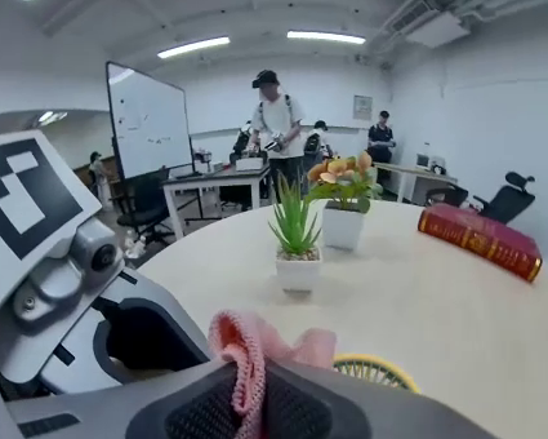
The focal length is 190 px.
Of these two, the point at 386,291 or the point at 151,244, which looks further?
the point at 151,244

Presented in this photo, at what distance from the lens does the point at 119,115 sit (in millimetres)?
1216

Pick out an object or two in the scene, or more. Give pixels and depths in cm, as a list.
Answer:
- yellow grille (377, 373): 9.6 cm
- pink cloth (249, 373): 7.8 cm

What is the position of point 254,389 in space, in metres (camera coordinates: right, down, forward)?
(-0.008, 0.084, 0.074)

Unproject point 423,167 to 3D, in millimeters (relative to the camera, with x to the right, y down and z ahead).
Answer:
(2594, -1005, 3076)

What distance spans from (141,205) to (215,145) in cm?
310.7

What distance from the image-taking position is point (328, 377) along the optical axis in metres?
0.068

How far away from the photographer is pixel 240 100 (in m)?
4.140

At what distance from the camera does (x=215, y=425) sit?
5.3 centimetres

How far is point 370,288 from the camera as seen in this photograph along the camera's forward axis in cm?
22.8

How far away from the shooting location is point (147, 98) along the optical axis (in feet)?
5.099

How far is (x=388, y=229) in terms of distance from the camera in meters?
0.422

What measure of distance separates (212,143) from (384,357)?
487.7cm

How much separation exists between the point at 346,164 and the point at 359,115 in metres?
4.955

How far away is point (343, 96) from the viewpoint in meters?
4.164

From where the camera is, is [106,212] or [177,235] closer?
[177,235]

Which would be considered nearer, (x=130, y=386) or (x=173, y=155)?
(x=130, y=386)

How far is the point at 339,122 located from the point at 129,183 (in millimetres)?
4421
